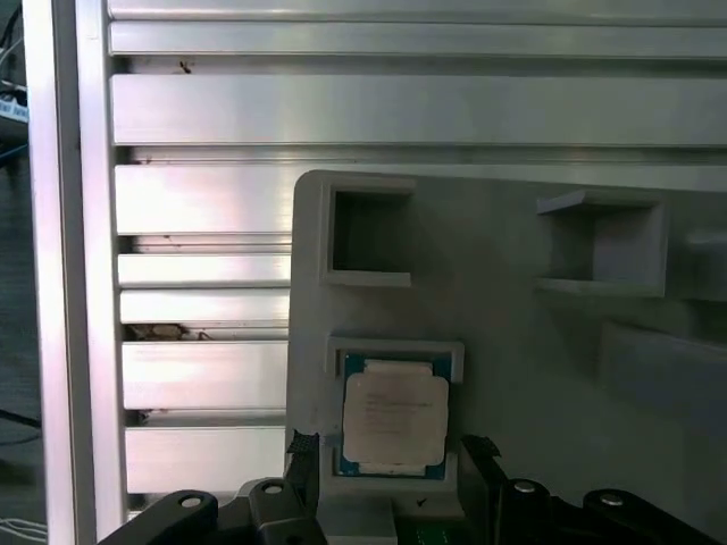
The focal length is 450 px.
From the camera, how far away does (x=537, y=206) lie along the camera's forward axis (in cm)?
19.7

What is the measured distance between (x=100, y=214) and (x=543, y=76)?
0.209 metres

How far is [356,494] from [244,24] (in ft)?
0.713

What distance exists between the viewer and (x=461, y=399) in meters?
0.203

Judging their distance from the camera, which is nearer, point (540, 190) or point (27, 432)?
point (540, 190)

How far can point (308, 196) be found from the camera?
0.642 feet

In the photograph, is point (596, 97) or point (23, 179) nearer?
point (596, 97)

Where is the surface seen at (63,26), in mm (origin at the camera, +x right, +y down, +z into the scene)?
(-132, -111, 196)

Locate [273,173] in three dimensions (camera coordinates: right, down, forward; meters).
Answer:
(-0.039, -0.047, 0.201)

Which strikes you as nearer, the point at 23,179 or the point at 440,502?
the point at 440,502

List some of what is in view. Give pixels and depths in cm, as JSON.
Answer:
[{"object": "cpu", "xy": [394, 416], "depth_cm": 18.7}]

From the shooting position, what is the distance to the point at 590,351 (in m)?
0.203

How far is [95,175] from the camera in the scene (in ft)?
0.654

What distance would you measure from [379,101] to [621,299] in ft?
0.463

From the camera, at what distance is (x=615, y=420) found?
206mm

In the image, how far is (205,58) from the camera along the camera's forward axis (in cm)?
20.0

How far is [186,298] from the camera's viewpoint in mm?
204
